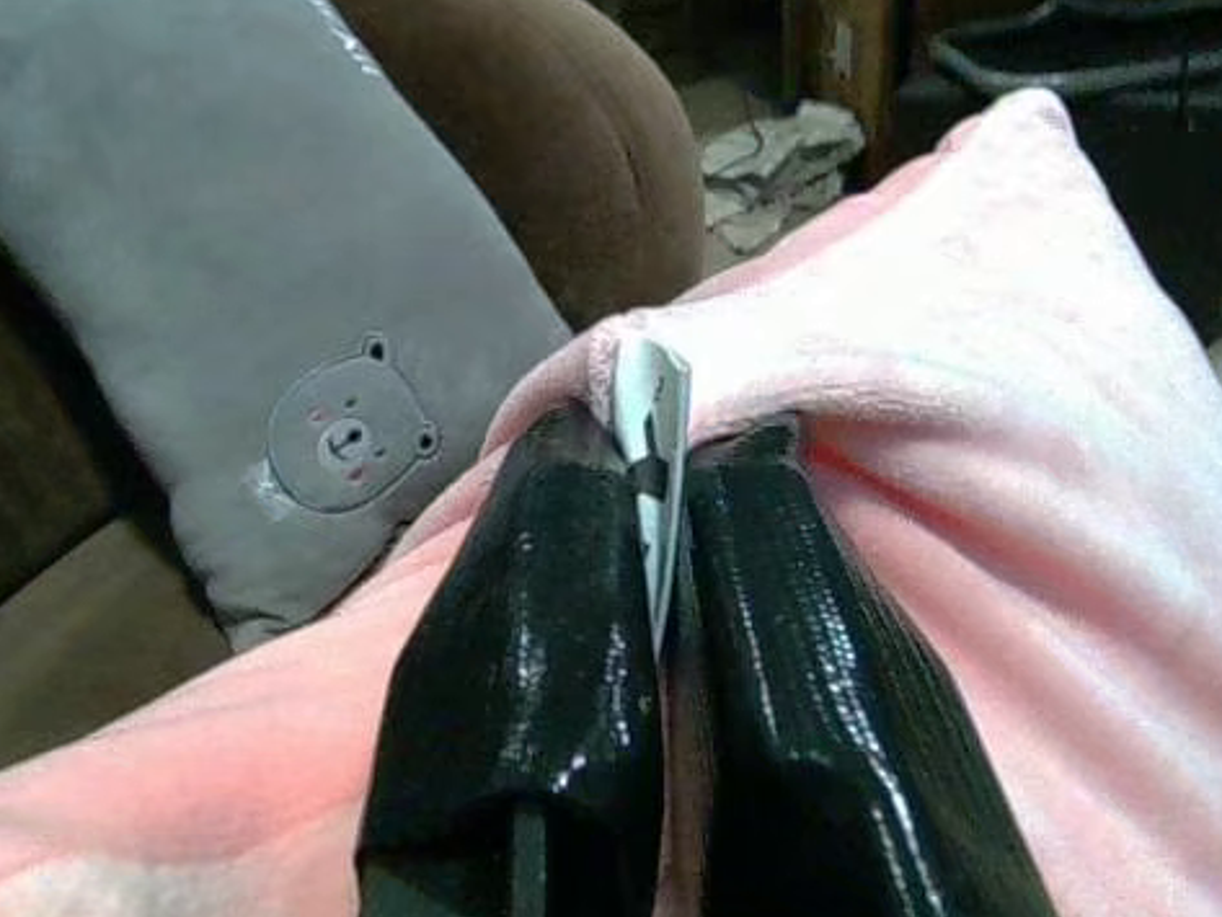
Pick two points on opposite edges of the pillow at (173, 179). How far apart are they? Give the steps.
Actual size ≈ 21.6 cm
Opposite edges: (38, 282), (359, 39)
Apparent size = √((359 − 38)² + (282 − 39)²) = 403 px
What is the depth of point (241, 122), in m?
0.531
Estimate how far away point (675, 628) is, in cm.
7.6
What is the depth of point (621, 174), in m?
0.693
